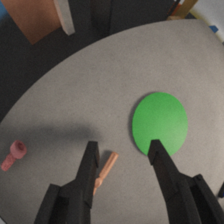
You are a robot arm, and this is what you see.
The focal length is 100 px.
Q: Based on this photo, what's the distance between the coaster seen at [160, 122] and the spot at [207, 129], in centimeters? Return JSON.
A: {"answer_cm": 12.7}
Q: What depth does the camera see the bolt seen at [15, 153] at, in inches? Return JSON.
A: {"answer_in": 3.7}
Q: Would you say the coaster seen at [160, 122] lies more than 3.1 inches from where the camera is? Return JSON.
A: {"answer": true}
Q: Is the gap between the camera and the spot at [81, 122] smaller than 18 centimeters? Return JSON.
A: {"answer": true}
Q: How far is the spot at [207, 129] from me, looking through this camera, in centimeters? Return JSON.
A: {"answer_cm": 14.6}
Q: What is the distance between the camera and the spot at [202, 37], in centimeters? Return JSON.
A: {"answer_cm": 18.7}
